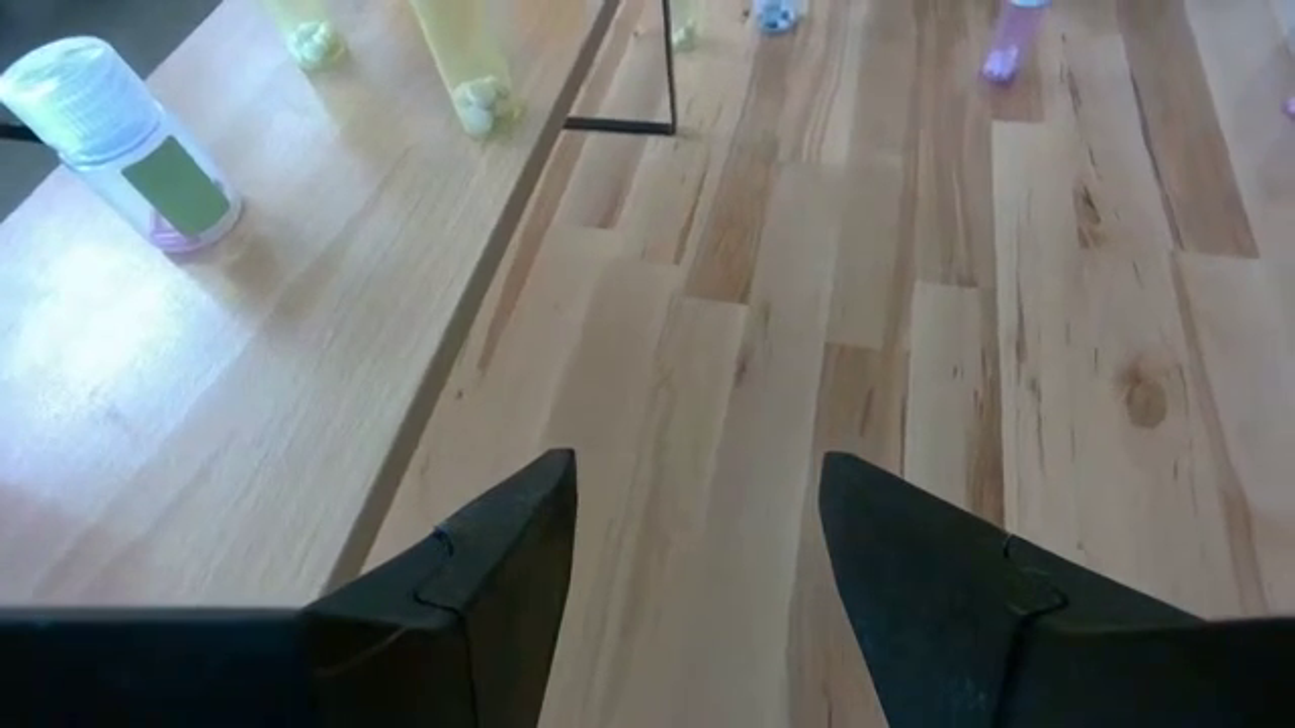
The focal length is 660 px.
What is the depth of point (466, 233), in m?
0.218
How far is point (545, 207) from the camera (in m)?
0.428
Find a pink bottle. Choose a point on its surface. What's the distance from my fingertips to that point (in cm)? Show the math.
Where the fingertips would meet: at (712, 484), depth: about 11.0 cm
Pink bottle: at (124, 148), depth: about 19.2 cm
Ahead = object depth - fingertip depth = 19.2 - 11.0 = 8.2 cm
Right of the fingertips: about -16.6 cm
Down from the fingertips: about -8.5 cm
Straight-line distance = sqrt(ahead^2 + right^2 + down^2) = sqrt(8.2^2 + (-16.6)^2 + (-8.5)^2) = 20.4 cm
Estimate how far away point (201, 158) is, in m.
0.215
